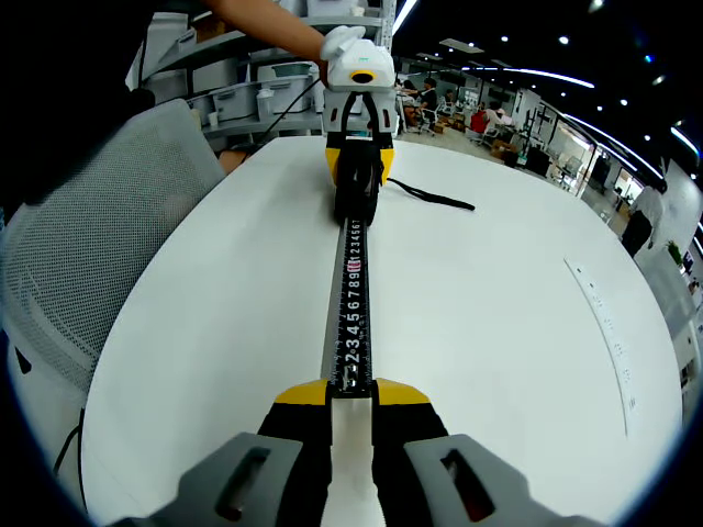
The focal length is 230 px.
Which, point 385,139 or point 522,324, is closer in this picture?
point 522,324

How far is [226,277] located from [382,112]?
0.26 meters

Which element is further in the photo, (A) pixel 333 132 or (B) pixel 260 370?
(A) pixel 333 132

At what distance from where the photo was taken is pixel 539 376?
0.457 ft

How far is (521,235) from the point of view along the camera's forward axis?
0.936ft

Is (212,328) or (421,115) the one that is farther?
(421,115)

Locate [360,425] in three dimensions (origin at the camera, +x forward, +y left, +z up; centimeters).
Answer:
(12.0, -0.3, -9.4)

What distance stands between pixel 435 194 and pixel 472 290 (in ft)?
0.63

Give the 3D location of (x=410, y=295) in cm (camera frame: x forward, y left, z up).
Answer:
(19.4, -4.6, -2.1)

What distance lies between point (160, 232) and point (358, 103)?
1.16 m

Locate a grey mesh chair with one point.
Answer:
(100, 231)

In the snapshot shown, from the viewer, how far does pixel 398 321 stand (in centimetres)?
17.6

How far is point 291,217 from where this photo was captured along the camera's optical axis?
26.2cm

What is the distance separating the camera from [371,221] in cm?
24.2

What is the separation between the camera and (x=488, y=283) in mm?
211

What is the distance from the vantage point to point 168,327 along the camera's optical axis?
0.15 metres

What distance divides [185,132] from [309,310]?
1.216ft

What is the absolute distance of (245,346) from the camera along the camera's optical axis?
15.0 cm
